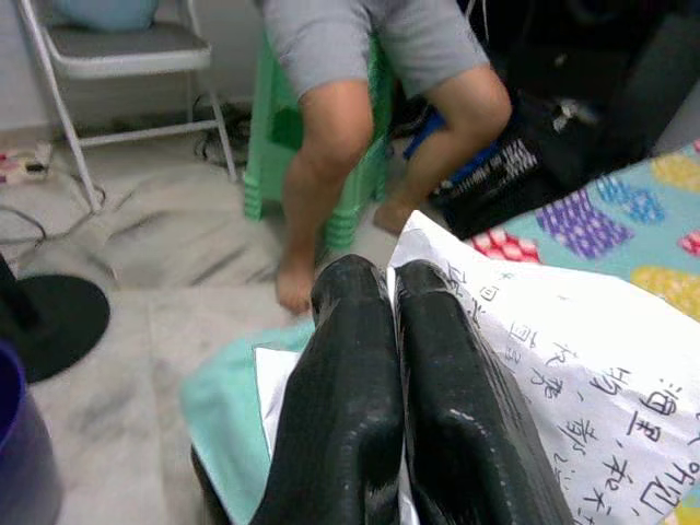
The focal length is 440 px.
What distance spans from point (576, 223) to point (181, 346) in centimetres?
78.1

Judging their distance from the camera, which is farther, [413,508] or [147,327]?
[147,327]

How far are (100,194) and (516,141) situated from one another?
3.663 feet

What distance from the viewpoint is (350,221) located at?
3.628ft

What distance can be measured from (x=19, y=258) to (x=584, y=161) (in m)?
1.326

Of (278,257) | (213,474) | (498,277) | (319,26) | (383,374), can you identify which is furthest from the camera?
(278,257)

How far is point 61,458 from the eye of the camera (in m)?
0.777

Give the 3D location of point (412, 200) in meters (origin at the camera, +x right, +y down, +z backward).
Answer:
(0.158, -0.149, -1.087)

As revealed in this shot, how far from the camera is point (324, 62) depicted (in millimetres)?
743

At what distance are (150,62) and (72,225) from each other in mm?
457

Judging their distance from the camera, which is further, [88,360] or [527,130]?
[527,130]

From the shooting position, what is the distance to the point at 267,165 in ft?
3.687

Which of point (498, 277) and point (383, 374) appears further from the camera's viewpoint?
point (498, 277)

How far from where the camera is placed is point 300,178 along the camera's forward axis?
0.835m

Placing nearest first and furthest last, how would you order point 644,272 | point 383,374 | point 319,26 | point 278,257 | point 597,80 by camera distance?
1. point 383,374
2. point 644,272
3. point 319,26
4. point 597,80
5. point 278,257

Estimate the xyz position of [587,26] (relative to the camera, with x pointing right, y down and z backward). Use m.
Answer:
(0.493, -0.484, -0.912)

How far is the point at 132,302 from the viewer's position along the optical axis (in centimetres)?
100.4

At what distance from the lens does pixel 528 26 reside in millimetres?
996

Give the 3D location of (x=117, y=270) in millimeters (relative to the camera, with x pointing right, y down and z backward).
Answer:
(-544, 19, -1062)

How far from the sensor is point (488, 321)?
0.286ft

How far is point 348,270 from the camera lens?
0.282 feet

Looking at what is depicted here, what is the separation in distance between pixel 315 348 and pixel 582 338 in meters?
0.048

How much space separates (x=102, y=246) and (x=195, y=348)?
39.9cm
